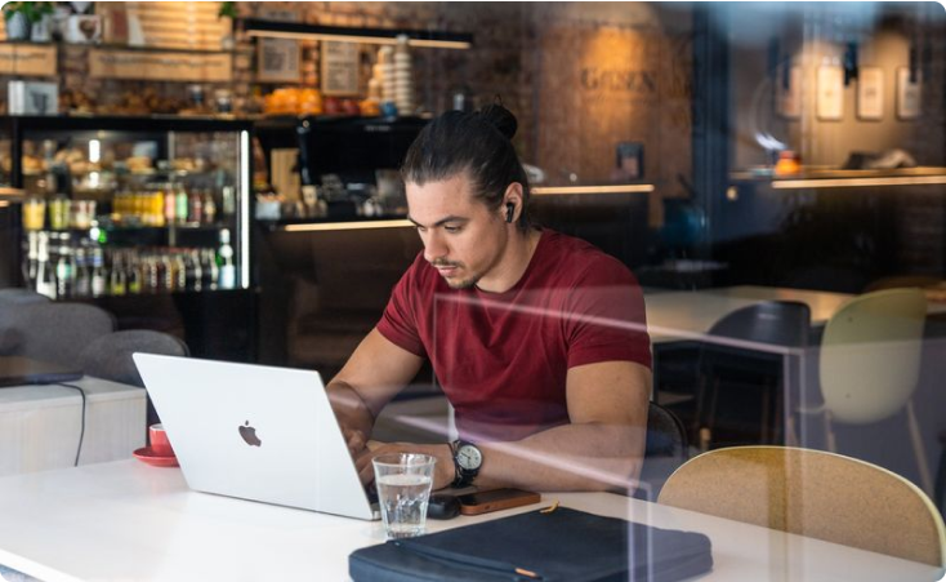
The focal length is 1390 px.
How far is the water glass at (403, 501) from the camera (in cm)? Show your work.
Endpoints: (403, 452), (403, 538)
Physical size ≈ 11.6 cm
Size in the image = 538 − 452 = 86 px
Distance from the camera = focal length × physical size / size in the image = 1390 × 11.6 / 86 = 187.5 cm
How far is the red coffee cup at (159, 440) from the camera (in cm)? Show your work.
Endpoints: (153, 424), (164, 456)
Physical size ≈ 6.0 cm
Size in the image = √((164 − 153)² + (456 − 424)²) = 34 px
Distance from the camera = focal length × physical size / size in the image = 1390 × 6.0 / 34 = 245.3 cm
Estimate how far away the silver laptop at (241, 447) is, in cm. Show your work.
Endpoints: (133, 355), (379, 516)
Physical size ≈ 43.6 cm
Size in the image = √((379 − 133)² + (516 − 355)²) = 294 px
Distance from the camera = focal length × physical size / size in the image = 1390 × 43.6 / 294 = 206.1 cm
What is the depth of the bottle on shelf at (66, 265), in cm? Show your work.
Endpoints: (67, 240), (65, 297)
Physical size ≈ 21.5 cm
Size in the image = √((67 − 65)² + (297 − 240)²) = 57 px
Distance from the camera = focal length × physical size / size in the image = 1390 × 21.5 / 57 = 524.3 cm
